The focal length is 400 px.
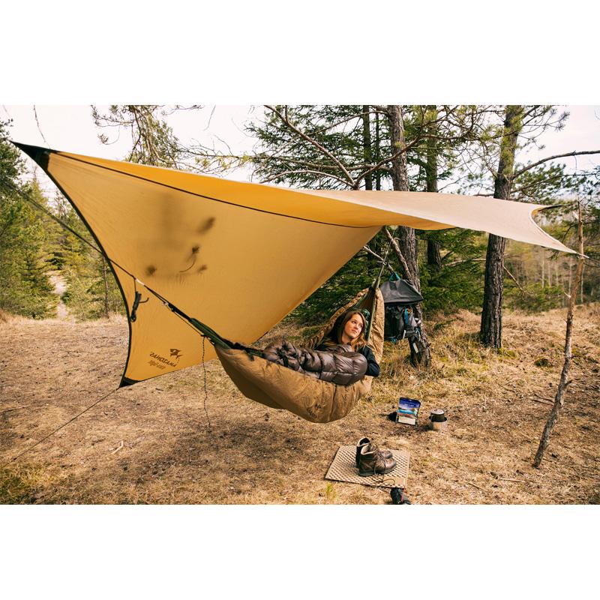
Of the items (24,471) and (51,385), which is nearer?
(24,471)

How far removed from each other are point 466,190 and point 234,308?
3297mm

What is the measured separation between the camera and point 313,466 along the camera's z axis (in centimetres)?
222

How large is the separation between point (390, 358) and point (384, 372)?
0.27 meters

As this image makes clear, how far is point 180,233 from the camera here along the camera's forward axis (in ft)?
5.83

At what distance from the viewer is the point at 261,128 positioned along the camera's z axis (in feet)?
13.6

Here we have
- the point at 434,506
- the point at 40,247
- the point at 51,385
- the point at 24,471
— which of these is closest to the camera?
the point at 434,506

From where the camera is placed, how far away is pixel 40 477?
2168 millimetres

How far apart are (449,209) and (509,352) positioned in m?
2.81

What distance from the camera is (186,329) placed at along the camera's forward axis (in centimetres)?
232

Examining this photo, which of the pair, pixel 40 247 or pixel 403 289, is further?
pixel 40 247

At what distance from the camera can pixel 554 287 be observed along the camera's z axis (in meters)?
4.38

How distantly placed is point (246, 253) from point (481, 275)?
3.77 metres

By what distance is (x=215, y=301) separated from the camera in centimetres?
239

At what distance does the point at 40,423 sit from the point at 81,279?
326 inches

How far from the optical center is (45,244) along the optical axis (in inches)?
355

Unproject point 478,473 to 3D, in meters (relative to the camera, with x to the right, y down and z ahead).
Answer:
(0.93, 0.91, 2.09)

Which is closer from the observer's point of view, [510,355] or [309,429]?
[309,429]

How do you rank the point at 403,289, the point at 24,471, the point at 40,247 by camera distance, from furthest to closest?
the point at 40,247
the point at 403,289
the point at 24,471

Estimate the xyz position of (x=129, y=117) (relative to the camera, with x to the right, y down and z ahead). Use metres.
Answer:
(-1.40, -1.50, 3.27)

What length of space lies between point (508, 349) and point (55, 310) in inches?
384

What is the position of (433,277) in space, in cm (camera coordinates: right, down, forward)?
(140, -24, 416)

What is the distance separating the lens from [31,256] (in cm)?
833
